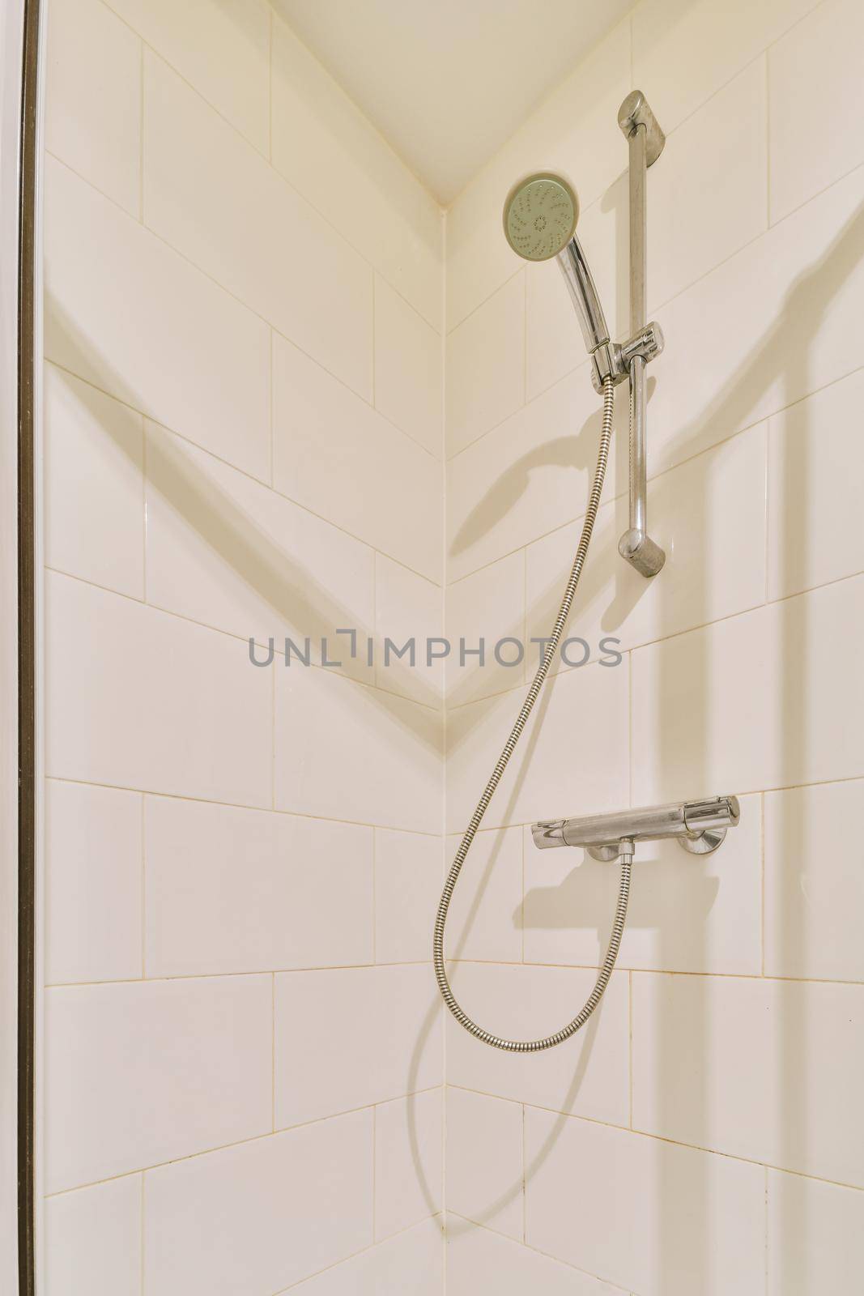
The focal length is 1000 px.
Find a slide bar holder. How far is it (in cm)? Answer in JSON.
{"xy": [641, 159], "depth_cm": 137.7}
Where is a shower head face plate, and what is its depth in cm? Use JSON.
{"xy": [540, 215], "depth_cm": 116.8}
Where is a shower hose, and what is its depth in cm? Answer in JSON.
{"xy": [495, 783], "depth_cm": 137.7}
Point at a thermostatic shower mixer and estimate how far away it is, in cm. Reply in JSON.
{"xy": [645, 826], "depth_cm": 121.8}
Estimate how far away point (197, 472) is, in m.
1.308
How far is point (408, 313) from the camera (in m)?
1.716
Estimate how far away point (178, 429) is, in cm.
129.0
